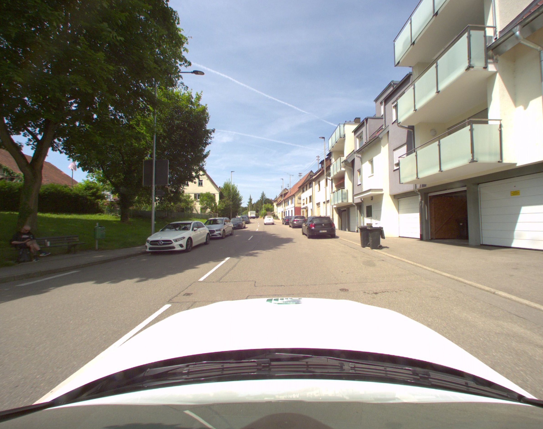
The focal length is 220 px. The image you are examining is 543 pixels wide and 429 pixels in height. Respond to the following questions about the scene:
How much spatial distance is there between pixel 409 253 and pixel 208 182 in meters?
37.8

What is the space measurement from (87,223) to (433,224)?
21.4 metres

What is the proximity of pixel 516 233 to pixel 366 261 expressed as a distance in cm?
498

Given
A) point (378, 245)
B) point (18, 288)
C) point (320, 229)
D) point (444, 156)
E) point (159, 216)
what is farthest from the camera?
point (159, 216)

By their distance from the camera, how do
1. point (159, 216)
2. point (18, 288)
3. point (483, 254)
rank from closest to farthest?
1. point (18, 288)
2. point (483, 254)
3. point (159, 216)

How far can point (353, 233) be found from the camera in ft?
54.4

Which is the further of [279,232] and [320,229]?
[279,232]

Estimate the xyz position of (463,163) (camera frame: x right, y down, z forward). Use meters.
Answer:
(5.93, -1.54, 6.48)

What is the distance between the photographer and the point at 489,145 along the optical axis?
621 centimetres

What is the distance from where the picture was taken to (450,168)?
701 centimetres

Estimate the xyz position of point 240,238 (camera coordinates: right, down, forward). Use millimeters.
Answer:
(-2143, 1672, 15848)

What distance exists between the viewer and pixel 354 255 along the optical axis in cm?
790

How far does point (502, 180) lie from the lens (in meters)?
7.10

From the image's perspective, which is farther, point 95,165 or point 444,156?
point 95,165

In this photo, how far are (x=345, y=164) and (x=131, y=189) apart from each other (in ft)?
57.7

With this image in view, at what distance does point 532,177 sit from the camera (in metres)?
6.26

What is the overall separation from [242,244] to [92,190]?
1986 cm

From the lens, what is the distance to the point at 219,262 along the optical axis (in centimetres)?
756

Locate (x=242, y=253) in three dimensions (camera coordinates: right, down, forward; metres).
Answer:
(-1.20, 1.59, 9.29)

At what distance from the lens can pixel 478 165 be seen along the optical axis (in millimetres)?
6538

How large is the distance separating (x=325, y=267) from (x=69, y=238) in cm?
1057

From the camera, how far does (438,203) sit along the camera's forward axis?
10582 mm

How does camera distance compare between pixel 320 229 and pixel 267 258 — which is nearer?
pixel 267 258
